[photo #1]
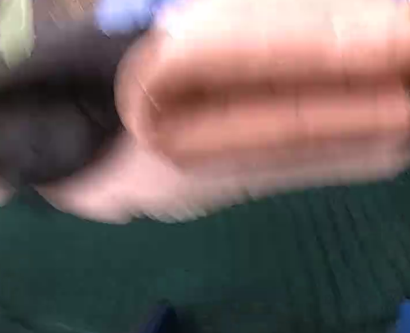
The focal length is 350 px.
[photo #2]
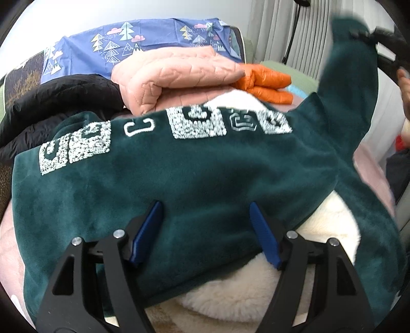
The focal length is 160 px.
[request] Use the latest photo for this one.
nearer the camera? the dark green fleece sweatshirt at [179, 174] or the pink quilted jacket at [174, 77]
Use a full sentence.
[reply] Of the dark green fleece sweatshirt at [179, 174] and the pink quilted jacket at [174, 77], the shallower in depth is the dark green fleece sweatshirt.
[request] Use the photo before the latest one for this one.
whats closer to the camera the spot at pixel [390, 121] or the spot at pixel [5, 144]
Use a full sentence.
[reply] The nearer to the camera, of the spot at pixel [390, 121] and the spot at pixel [5, 144], is the spot at pixel [390, 121].
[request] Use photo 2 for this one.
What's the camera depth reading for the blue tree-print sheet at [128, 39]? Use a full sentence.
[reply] Along the camera's viewing axis, the blue tree-print sheet at [128, 39] is 632 mm out.
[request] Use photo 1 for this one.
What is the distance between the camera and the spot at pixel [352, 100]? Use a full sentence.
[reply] Measured from the camera, the spot at pixel [352, 100] is 215 mm away.
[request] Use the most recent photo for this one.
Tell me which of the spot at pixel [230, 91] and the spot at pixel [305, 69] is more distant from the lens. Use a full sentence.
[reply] As for the spot at pixel [230, 91] and the spot at pixel [305, 69], the farther away is the spot at pixel [305, 69].
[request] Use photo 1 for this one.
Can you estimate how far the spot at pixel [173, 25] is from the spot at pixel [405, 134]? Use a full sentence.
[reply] Measured in 3D, the distance from the spot at pixel [405, 134] to the spot at pixel [173, 25] is 184 mm.
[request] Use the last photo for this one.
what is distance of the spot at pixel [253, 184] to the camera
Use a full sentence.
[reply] Judging by eye, the spot at pixel [253, 184] is 134 mm from the camera.
